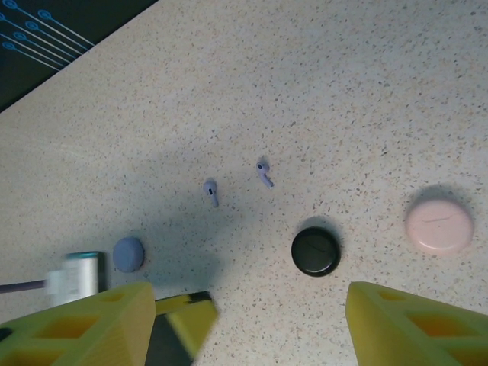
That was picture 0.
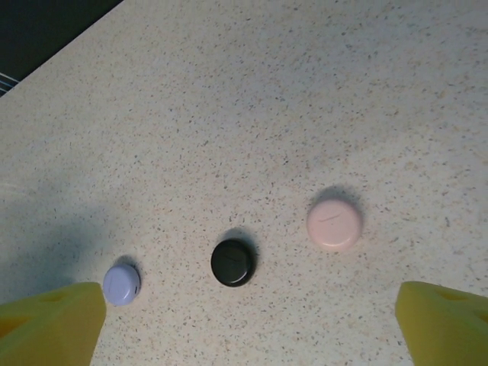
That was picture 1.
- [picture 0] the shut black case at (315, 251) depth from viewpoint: 28.9 centimetres
